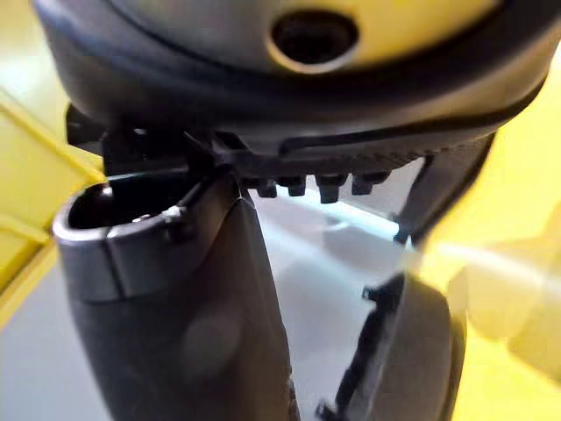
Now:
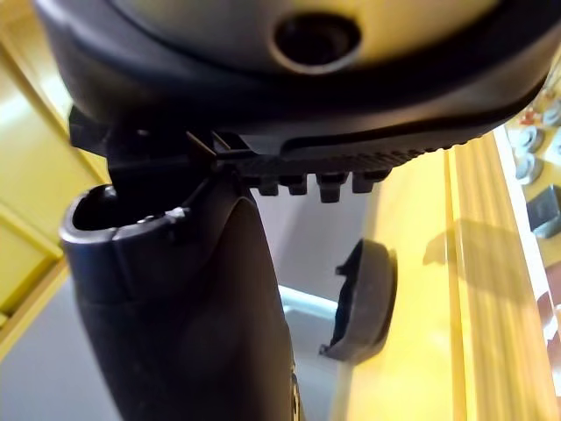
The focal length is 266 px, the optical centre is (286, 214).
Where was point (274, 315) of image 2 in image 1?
on the gripper
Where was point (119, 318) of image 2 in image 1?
on the gripper
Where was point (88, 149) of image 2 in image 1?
on the gripper
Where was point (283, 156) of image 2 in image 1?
on the gripper
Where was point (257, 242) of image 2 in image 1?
on the gripper
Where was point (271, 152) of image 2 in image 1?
on the gripper
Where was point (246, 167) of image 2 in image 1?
on the gripper
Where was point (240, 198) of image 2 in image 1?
on the gripper
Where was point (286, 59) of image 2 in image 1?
moved
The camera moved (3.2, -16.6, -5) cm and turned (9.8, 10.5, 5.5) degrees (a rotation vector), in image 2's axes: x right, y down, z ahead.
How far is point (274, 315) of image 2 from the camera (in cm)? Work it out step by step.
In image 1: it moves with the camera, so can't triangulate
Estimated depth ~ 8.2 cm
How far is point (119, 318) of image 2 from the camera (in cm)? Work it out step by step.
In image 1: it moves with the camera, so can't triangulate
Estimated depth ~ 5.3 cm
